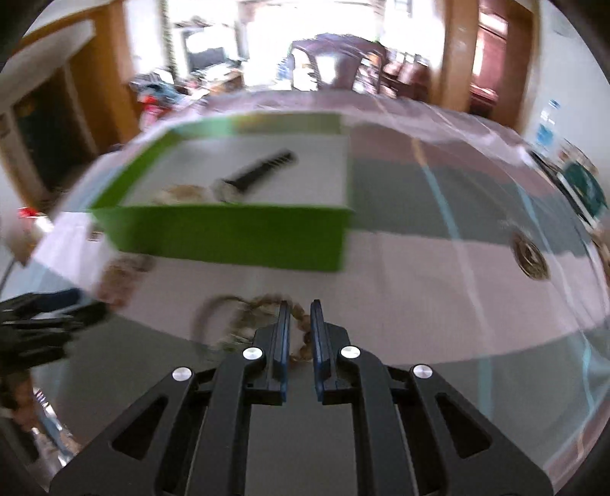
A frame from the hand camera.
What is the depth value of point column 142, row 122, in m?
roughly 2.263 meters

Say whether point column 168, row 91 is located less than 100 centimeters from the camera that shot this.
no

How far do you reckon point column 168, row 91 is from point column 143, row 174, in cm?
roughly 311.2 centimeters

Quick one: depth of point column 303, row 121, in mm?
roughly 296 millimeters

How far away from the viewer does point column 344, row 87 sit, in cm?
roughly 84.2 centimeters

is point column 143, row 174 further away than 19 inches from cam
no

